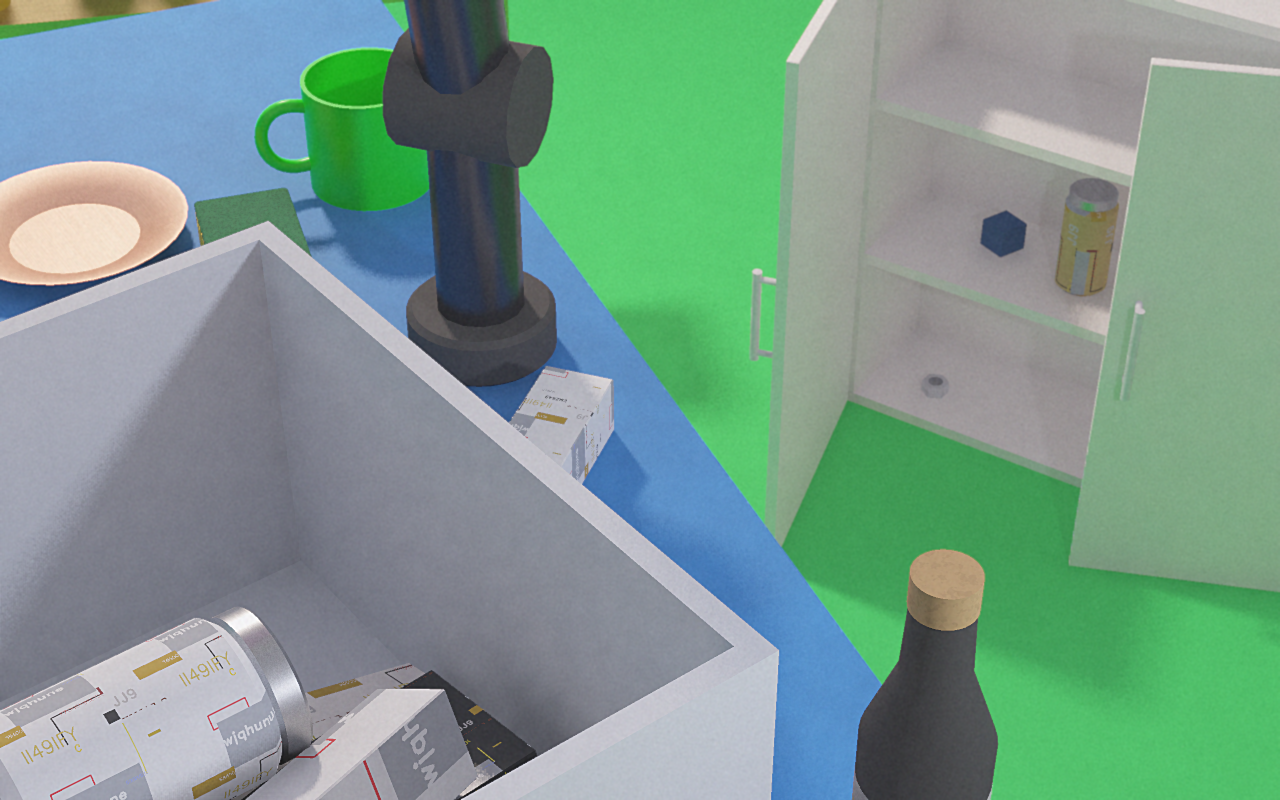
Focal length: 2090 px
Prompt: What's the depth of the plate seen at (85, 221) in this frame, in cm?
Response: The plate seen at (85, 221) sits about 148cm away.

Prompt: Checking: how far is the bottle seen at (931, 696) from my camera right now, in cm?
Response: Approximately 87cm.

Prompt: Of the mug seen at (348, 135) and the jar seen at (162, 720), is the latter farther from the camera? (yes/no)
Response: No.

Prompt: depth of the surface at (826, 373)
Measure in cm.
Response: It's about 268cm away.

